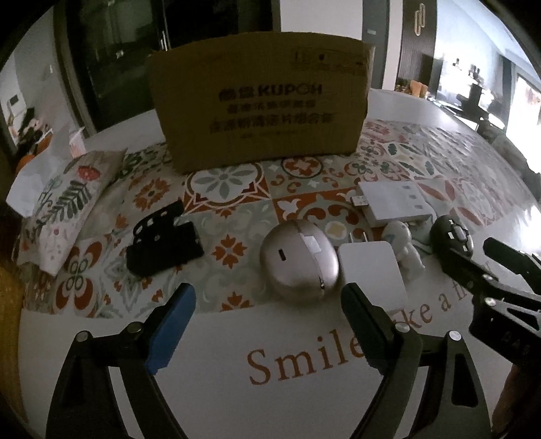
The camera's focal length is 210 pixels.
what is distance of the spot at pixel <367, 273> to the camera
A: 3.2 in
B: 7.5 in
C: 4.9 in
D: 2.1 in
C

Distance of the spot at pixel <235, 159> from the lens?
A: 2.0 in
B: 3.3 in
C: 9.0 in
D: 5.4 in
C

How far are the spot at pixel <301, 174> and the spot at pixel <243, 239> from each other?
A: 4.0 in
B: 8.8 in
A

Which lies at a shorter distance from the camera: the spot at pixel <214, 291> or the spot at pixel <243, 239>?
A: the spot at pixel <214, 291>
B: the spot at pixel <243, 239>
A

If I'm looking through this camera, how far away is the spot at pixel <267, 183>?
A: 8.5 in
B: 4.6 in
A

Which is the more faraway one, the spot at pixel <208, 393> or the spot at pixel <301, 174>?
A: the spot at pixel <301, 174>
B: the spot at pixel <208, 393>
A

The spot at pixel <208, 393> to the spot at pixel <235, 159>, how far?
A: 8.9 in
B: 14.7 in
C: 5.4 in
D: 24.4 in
A

